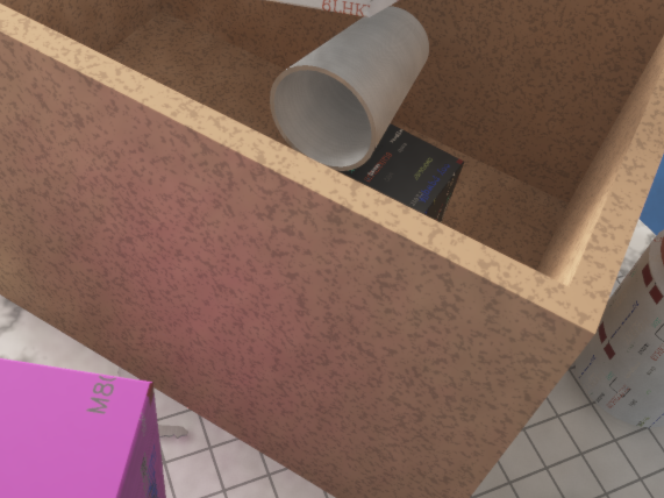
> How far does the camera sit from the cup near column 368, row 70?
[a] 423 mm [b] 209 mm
[a]
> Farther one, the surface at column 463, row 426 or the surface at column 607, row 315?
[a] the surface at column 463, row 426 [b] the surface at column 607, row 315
[b]
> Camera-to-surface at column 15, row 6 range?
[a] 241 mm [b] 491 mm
[b]
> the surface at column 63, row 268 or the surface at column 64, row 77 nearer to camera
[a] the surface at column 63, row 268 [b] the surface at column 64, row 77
[b]
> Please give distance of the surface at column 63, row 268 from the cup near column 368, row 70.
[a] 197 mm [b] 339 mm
[a]
